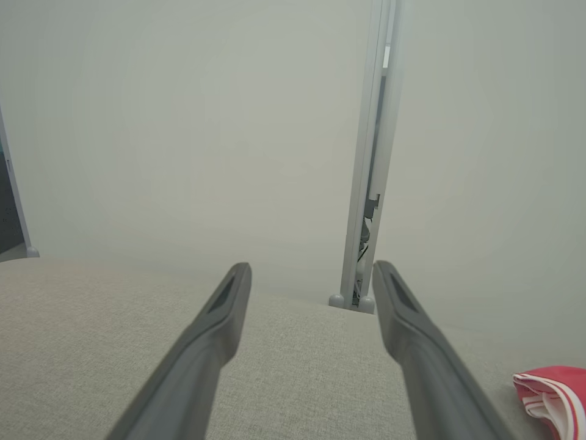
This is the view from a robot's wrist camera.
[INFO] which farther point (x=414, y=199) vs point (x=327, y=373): point (x=414, y=199)
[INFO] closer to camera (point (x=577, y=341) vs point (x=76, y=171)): point (x=577, y=341)
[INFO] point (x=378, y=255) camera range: 0.71 metres
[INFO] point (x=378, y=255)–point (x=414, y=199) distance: 0.16 metres
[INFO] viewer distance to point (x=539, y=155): 0.55 metres
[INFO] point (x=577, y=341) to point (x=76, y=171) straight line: 1.30 metres
